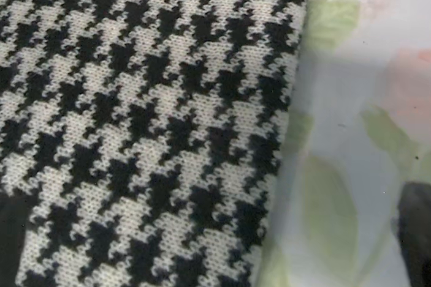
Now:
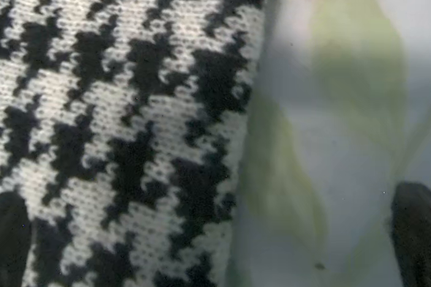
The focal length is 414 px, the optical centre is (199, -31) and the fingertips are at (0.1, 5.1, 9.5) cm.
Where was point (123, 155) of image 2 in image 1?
[182, 268]
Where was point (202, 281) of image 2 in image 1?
out of view
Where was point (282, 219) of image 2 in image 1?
out of view
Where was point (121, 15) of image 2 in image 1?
[184, 166]
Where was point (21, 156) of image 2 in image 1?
[101, 262]
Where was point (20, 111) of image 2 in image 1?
[102, 226]
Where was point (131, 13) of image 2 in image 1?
[191, 166]
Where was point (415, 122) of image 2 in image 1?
[361, 263]
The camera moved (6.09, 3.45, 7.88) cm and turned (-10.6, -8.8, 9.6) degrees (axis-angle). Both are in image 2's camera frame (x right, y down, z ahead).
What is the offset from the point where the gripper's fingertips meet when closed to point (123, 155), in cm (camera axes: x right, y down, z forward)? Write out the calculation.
Match in image 1: (182, 268)
Lens distortion: small
Corrected for the turn = (182, 268) rotated by (10.6, 8.8, -9.6) degrees = (284, 161)
Disparity in x = 284 - 123 = 161 px
Pixels from centre = 284 - 199 = 85 px
Depth = (focal length * move right - pixels from centre * move ahead) / disparity = (414 * 6.09 - 85 * 7.88) / 161 = (2521.26 - 669.8) / 161 = 1851.46 / 161 = 11.5 cm
Right of the camera: about -2.1 cm
Down from the camera: about 4.8 cm
From the fingertips = (right, down, depth) - fingertips = (-2.1, 4.8, 11.5) - (0.1, 5.1, 9.5) = (-2.2, -0.3, 2.0) cm
Between the fingers? no
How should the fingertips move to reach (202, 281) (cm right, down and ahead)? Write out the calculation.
Match in image 1: out of view, so can't triangulate
Estimated depth: about 10.6 cm
Right of the camera: about 0.1 cm
Down from the camera: about 7.5 cm
From the fingertips = (right, down, depth) - fingertips = (0.1, 7.5, 10.6) - (0.1, 5.1, 9.5) = (0.0, 2.4, 1.1) cm
Between the fingers? no
